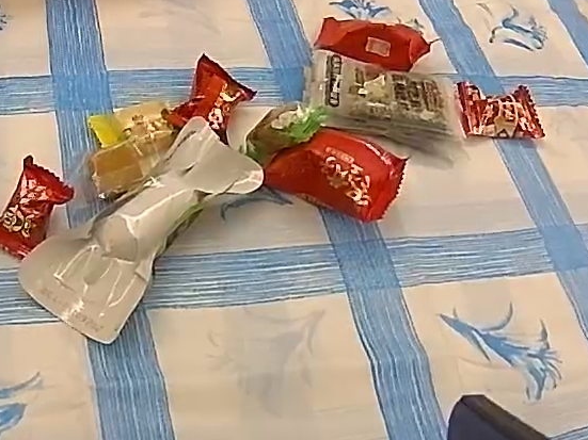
Listing the yellow-wrapped sweet and the red-and-white candy at (x=499, y=112) by position from left to right, someone accidentally reversed the order. Which ended up last, the red-and-white candy at (x=499, y=112) or the yellow-wrapped sweet?

the yellow-wrapped sweet

After turning the image a quarter turn counterclockwise, would the small red candy at (x=22, y=207) sit above or below the grey printed pack?

below

If the larger red packet at (x=337, y=173) shifted slightly left in the frame, would the horizontal distance between the larger red packet at (x=337, y=173) and the yellow-wrapped sweet shrink?

yes

If someone accidentally deleted half the image and the silver foil pouch vanished, which half went, left or right?

left

Which side of the larger red packet at (x=337, y=173) needs a block so the silver foil pouch can't slide sideways into it, left or right, from the camera's view?

left

If the image were rotated 90 degrees counterclockwise, would the grey printed pack be above or below the small red candy at (x=22, y=207)?

above

